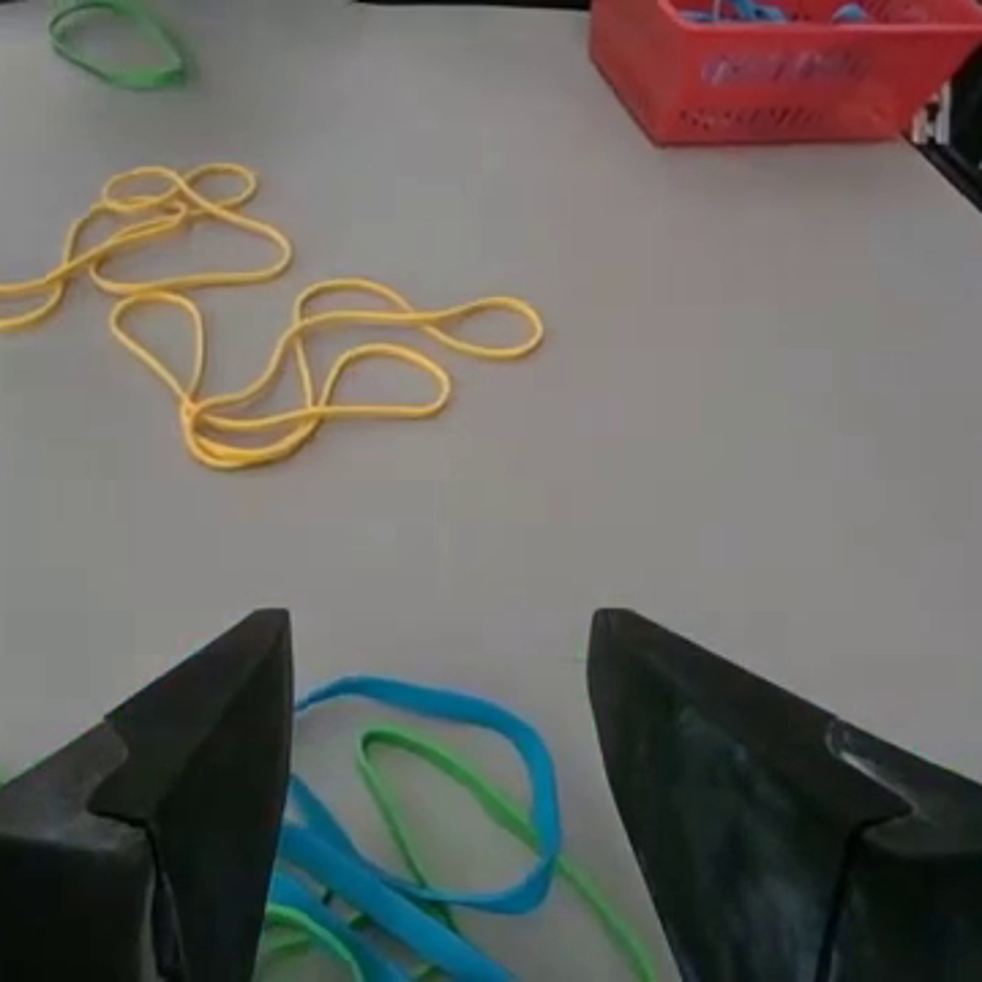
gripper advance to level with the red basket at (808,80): 321 millimeters
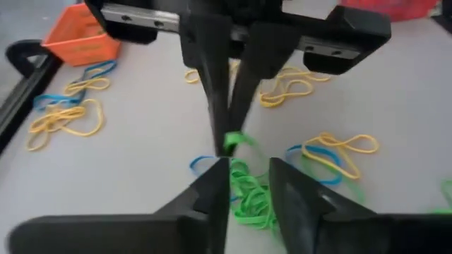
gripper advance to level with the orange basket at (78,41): 325 millimeters
